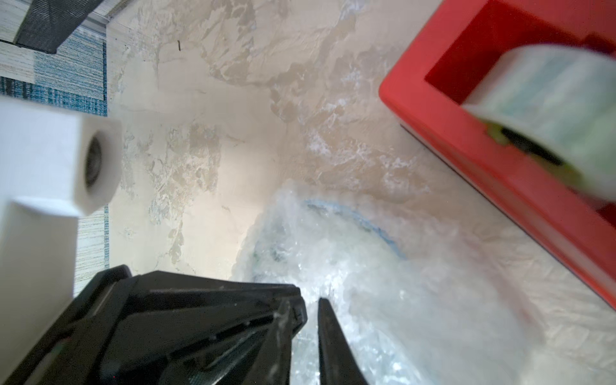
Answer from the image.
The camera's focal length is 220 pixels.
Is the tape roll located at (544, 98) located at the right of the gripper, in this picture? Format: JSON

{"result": true}

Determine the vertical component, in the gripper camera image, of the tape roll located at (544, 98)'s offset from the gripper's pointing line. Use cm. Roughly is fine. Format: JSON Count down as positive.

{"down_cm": -8}

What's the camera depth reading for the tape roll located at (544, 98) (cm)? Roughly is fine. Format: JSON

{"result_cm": 6}

